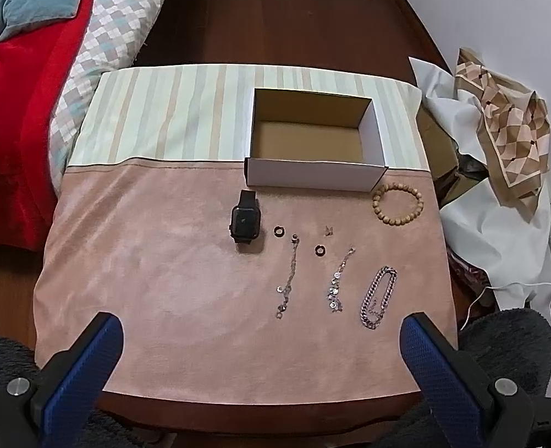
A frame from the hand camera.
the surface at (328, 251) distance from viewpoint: 43.2 cm.
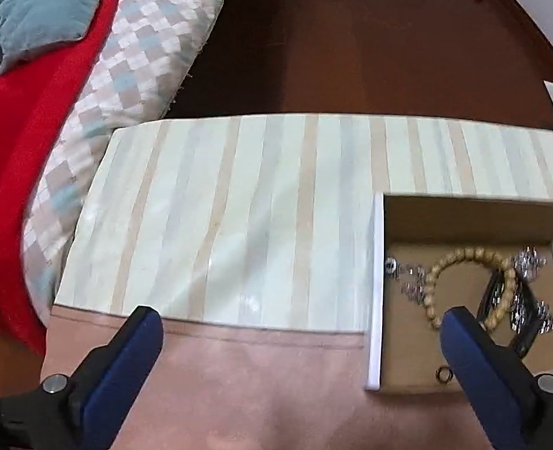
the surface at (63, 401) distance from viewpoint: 6.4 cm.
